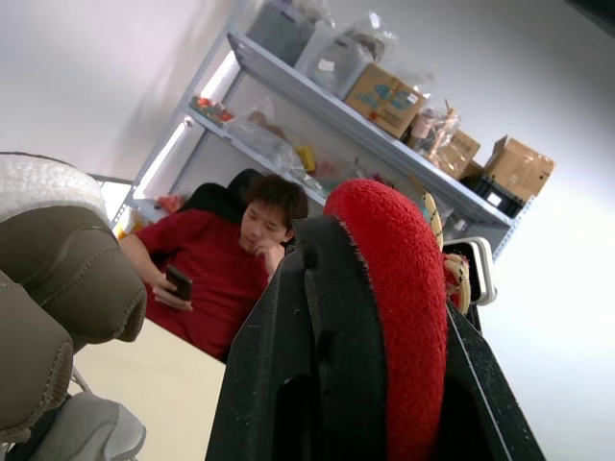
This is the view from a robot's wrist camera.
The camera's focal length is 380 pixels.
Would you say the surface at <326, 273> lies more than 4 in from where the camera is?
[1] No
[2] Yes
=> [1] No
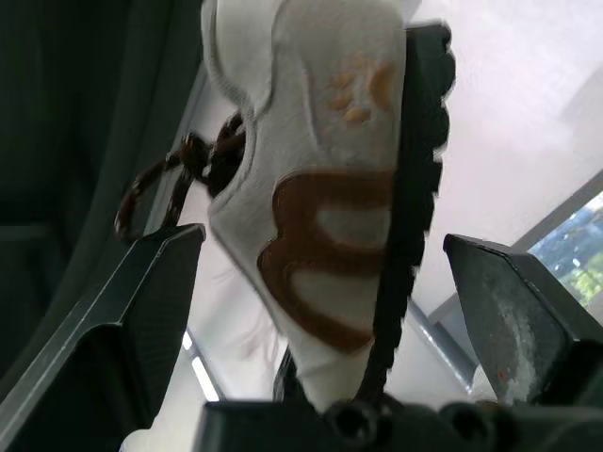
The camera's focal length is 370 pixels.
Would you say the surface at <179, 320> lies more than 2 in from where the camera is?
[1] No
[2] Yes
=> [2] Yes
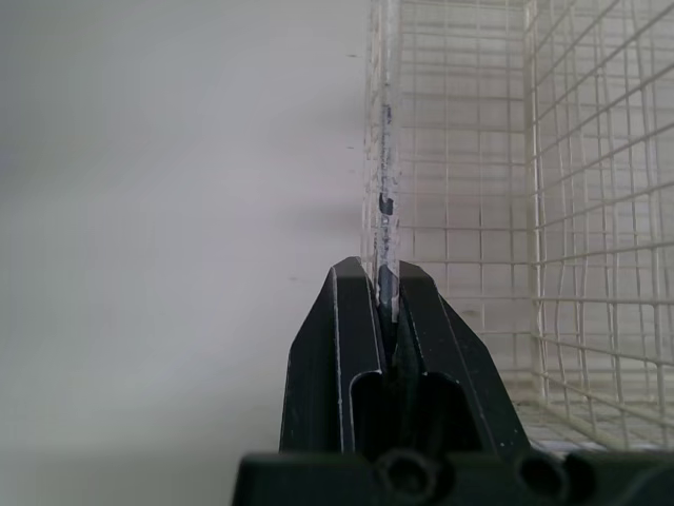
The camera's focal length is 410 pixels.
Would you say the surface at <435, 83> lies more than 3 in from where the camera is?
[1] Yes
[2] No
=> [1] Yes
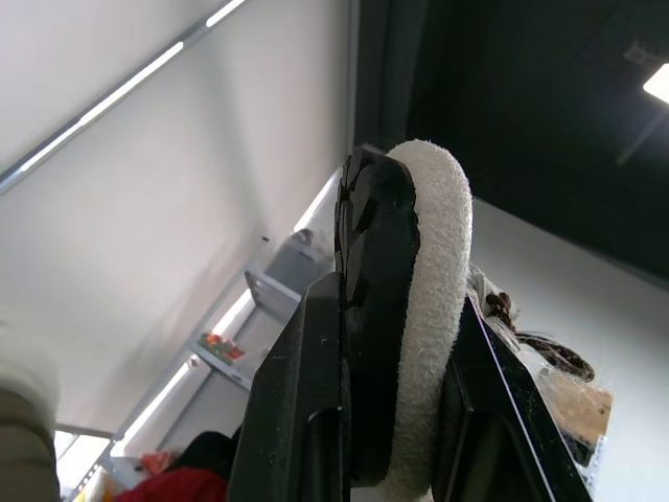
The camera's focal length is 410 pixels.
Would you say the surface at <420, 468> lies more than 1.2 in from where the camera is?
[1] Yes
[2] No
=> [1] Yes
